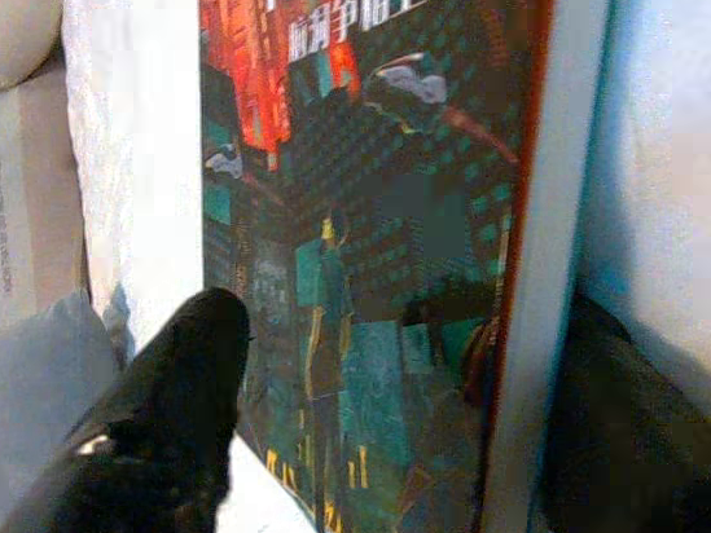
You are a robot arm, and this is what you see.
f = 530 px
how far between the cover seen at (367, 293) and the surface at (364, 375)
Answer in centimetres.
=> Roughly 2.1cm.
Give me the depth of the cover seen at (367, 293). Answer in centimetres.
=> About 11.5cm from the camera.
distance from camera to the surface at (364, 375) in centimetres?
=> 12.1cm, roughly.
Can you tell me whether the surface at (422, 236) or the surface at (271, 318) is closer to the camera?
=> It's the surface at (422, 236).
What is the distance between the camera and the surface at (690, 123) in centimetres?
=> About 7.2cm.
